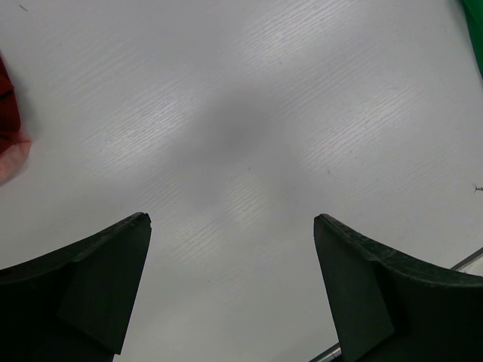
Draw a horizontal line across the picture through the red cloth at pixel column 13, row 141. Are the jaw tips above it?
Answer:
No
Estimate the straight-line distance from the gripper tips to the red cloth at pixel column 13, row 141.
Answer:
About 20.7 centimeters
